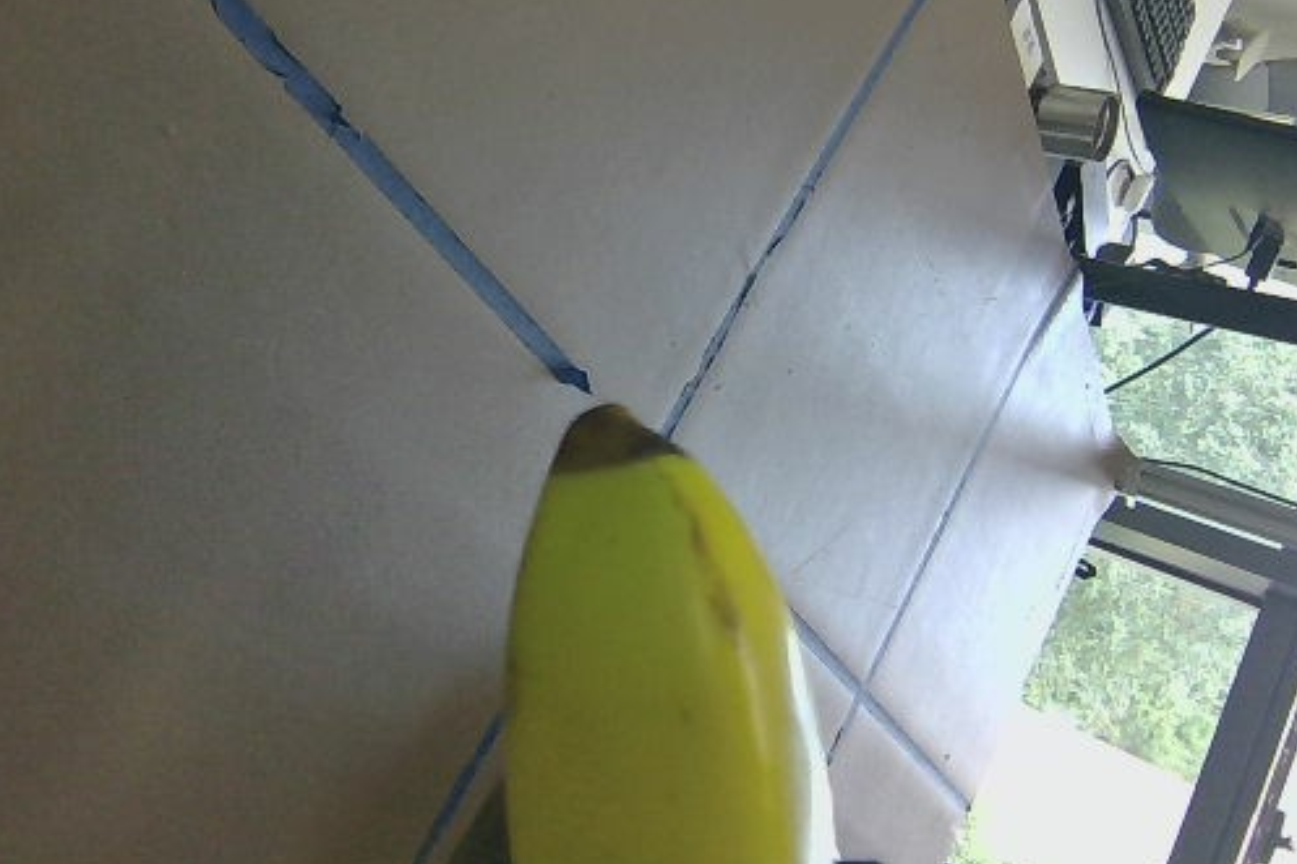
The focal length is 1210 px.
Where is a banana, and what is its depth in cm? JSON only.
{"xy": [666, 773], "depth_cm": 12.0}
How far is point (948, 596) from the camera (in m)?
0.988
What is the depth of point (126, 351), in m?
0.370
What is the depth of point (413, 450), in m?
0.476
